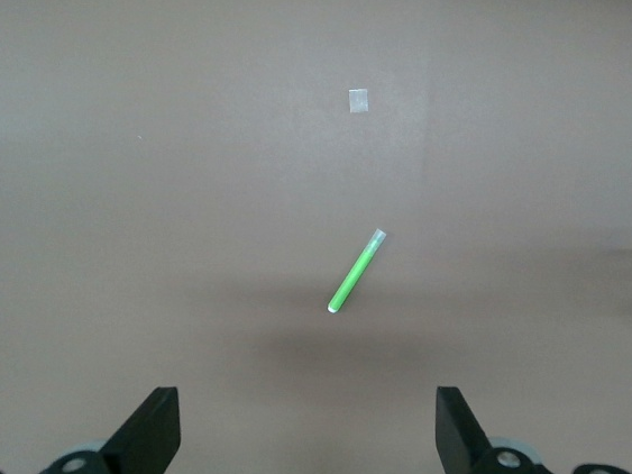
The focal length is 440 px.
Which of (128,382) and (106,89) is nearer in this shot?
(106,89)

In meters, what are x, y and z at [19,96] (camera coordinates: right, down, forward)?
(-0.407, -0.194, 0.610)

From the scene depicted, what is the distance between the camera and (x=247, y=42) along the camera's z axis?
0.576 meters

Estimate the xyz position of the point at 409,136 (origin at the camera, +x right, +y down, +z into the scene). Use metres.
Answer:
(0.124, -0.134, 0.573)

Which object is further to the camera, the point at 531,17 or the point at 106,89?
the point at 106,89

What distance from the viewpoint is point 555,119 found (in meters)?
0.554

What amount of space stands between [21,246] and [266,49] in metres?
0.445

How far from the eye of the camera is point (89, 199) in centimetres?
62.0

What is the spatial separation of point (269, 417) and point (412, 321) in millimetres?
250

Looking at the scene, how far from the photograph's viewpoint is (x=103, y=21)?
58.9 cm

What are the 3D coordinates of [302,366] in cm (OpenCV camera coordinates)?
(-1.9, 18.5, 62.3)

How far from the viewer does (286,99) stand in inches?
22.86

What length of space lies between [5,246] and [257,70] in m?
0.440

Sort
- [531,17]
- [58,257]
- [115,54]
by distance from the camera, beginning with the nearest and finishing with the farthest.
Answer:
1. [531,17]
2. [115,54]
3. [58,257]

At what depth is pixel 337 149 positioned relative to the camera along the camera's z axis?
1.914 ft

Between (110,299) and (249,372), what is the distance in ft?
0.739

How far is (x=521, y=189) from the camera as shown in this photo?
569 millimetres

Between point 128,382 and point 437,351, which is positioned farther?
point 128,382

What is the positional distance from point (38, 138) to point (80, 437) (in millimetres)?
440

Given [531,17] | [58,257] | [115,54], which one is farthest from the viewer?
[58,257]

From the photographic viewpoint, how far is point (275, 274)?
0.611 m

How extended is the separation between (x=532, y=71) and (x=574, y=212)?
196mm

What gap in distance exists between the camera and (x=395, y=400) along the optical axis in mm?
618
